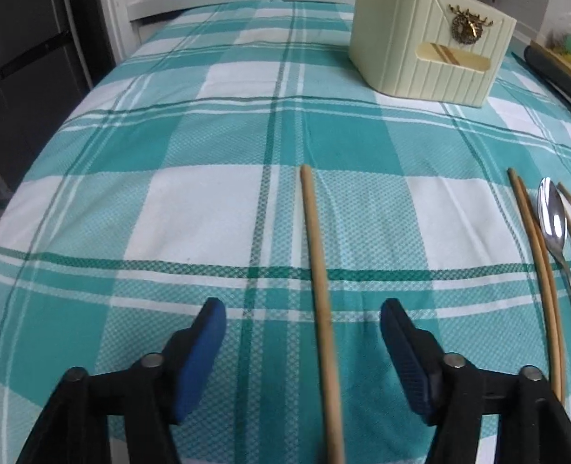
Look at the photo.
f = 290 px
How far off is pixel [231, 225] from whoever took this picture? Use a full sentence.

The distance from the camera to pixel [231, 225] is 6.4 inches.

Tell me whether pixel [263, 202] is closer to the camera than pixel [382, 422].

No.

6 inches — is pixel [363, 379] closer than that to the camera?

Yes.

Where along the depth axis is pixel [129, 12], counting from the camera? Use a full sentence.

From the viewpoint of this photo, pixel [129, 12] is 19.4 inches away.

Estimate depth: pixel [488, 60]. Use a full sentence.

The distance from the camera to pixel [488, 60] is 8.0 inches.

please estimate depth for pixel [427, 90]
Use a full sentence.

The estimated depth of pixel [427, 90] from the camera is 9.5 inches.

